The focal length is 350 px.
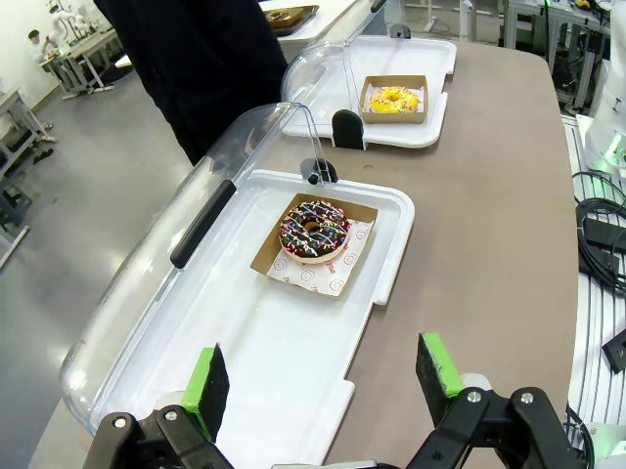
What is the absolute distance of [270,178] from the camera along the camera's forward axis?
0.575 metres

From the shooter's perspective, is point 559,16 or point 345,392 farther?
point 559,16

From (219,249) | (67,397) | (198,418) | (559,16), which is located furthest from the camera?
(559,16)

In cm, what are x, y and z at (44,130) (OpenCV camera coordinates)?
(-312.6, -127.5, 315.4)

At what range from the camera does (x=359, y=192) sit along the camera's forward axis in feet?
1.681

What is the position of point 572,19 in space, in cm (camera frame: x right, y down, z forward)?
(142.6, -120.8, 127.1)

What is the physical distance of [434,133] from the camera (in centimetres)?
56.1

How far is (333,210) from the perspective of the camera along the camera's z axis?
1.575 feet

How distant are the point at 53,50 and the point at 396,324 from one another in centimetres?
545.5

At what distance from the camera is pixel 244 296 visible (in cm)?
47.0

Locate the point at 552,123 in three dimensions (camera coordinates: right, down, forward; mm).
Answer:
(480, -232, 568)

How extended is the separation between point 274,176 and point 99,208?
2117 mm

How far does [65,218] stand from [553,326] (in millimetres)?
2838

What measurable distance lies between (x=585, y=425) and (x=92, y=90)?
5211 millimetres

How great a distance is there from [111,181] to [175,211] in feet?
7.845

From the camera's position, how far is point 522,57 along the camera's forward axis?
73.7 centimetres

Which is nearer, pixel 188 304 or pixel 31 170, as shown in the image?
pixel 188 304

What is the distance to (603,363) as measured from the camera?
426mm

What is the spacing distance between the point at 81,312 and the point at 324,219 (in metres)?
1.836

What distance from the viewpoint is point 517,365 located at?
34.7 centimetres

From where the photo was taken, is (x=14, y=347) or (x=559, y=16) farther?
(x=14, y=347)

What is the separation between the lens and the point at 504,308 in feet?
1.286

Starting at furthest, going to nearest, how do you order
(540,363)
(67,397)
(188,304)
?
(188,304)
(540,363)
(67,397)
